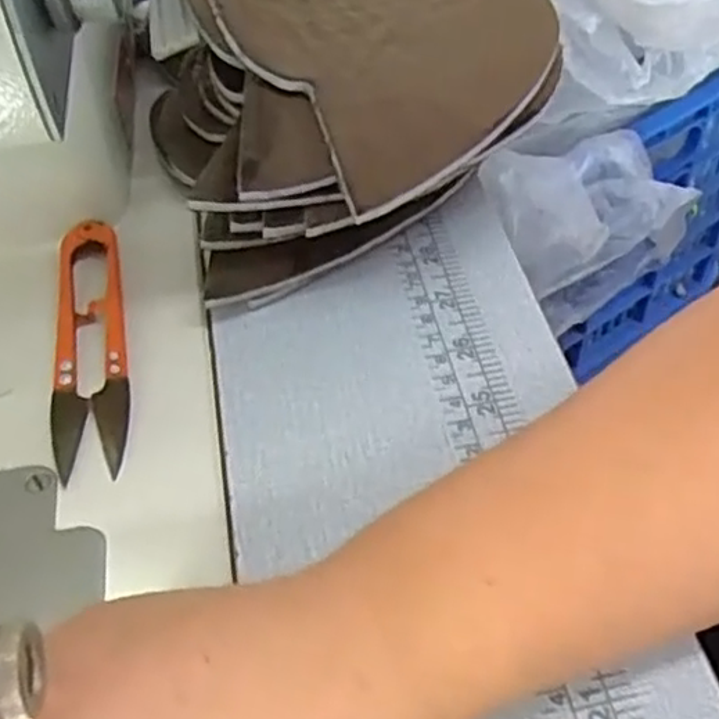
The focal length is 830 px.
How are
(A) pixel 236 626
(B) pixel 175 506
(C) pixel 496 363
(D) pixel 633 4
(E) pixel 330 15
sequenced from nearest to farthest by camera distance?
(A) pixel 236 626, (B) pixel 175 506, (C) pixel 496 363, (E) pixel 330 15, (D) pixel 633 4

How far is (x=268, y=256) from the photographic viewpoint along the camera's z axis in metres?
0.317

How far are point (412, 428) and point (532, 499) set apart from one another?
8.5 centimetres

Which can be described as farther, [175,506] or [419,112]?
[419,112]

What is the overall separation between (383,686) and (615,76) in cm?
51.6

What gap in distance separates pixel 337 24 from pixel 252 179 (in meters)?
0.099

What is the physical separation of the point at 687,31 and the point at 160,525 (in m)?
0.476

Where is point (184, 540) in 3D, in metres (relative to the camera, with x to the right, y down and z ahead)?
(-0.053, 0.055, 0.261)

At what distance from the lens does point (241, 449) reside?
0.924 ft

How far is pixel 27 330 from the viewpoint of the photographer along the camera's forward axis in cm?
31.2

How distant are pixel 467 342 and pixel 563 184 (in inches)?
12.75

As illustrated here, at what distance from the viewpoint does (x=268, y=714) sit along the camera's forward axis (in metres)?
0.168

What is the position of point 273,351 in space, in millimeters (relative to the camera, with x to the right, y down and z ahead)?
(-31, -3, 308)

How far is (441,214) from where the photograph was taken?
0.350m

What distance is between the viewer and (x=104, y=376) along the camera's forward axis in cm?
29.7

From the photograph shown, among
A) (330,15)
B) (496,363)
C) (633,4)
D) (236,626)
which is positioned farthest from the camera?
(633,4)

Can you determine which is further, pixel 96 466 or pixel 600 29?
pixel 600 29

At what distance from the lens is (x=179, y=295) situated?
0.326m

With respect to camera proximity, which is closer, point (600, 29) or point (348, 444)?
point (348, 444)

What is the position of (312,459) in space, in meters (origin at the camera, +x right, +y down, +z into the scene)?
(-0.015, 0.033, 0.279)

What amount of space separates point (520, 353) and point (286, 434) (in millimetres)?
90

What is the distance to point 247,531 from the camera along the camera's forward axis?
0.264 metres

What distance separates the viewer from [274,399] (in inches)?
11.53
